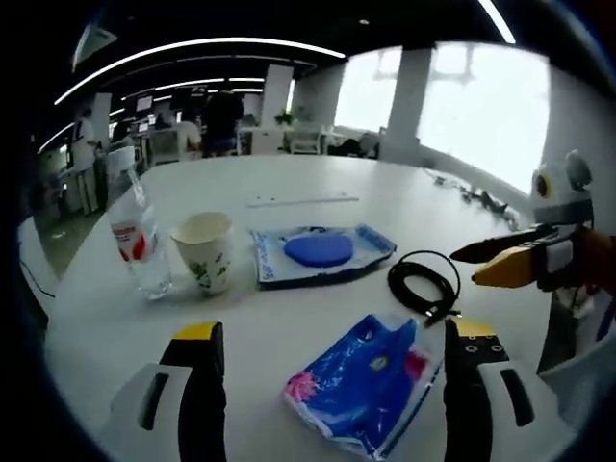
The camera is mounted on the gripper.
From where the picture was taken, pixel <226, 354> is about 6.1 inches away.
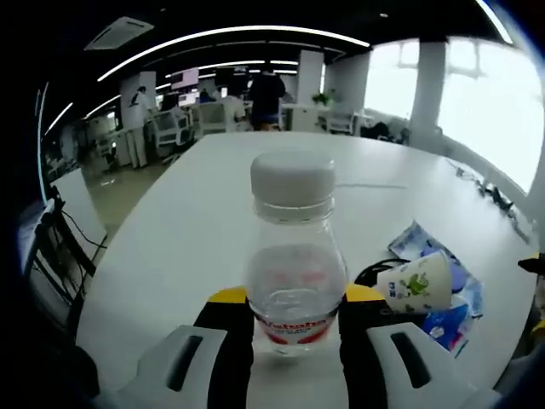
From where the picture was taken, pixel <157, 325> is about 5.4 inches away.
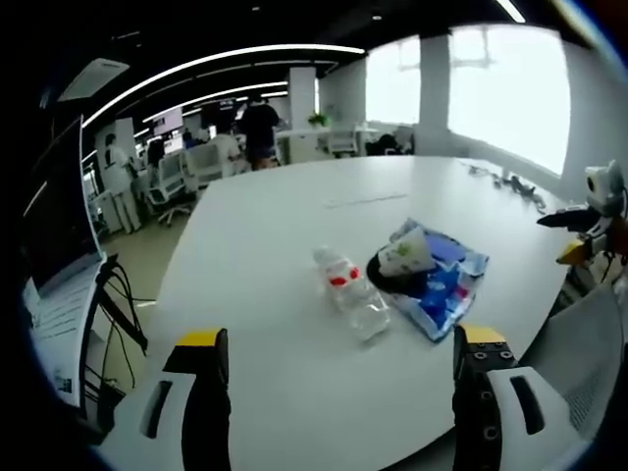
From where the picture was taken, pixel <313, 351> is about 9.8 inches away.
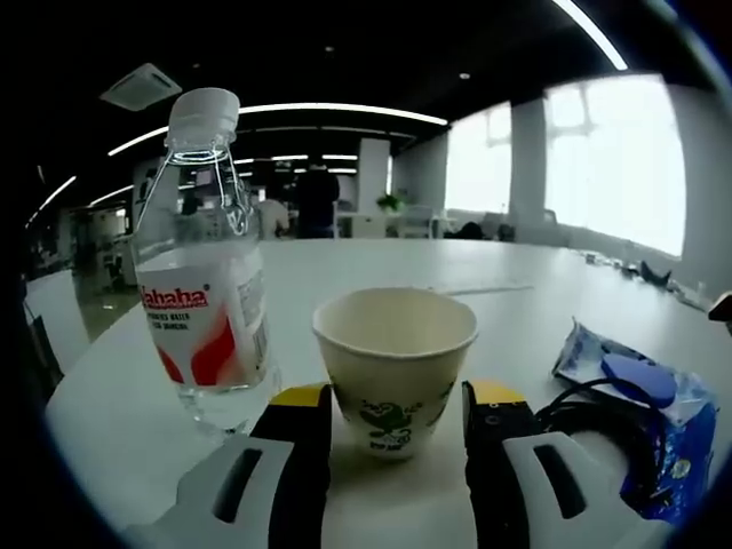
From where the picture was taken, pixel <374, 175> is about 209.5 inches away.
